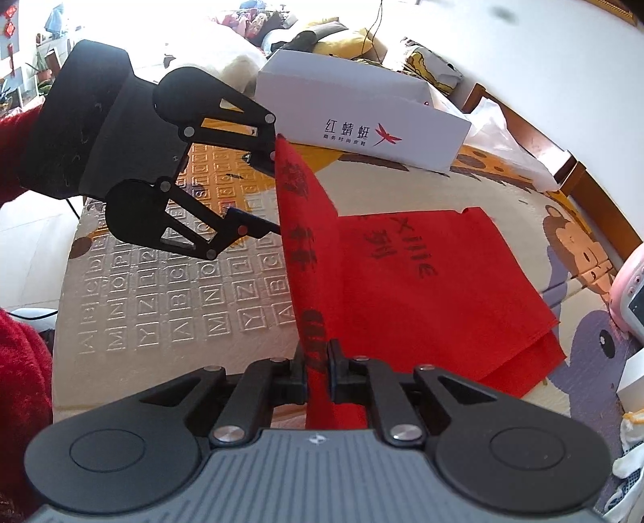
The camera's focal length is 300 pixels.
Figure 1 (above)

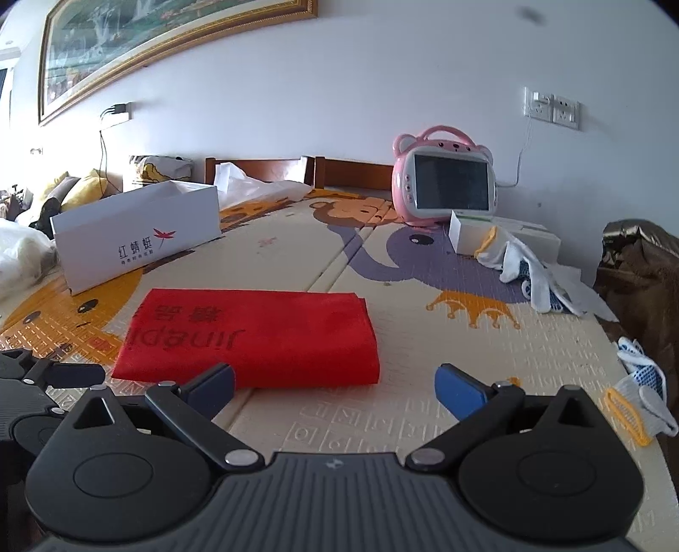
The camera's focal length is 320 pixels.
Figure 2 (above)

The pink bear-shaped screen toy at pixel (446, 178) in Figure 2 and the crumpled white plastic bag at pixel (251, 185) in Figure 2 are 46.6 cm apart.
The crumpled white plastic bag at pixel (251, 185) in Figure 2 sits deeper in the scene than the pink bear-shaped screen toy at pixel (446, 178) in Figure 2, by 13.6 cm.
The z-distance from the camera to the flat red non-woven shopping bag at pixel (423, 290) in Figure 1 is 24.4 cm.
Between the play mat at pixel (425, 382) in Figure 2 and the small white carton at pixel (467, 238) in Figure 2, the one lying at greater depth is the small white carton.
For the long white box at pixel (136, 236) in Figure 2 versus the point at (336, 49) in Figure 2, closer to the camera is the long white box at pixel (136, 236) in Figure 2.
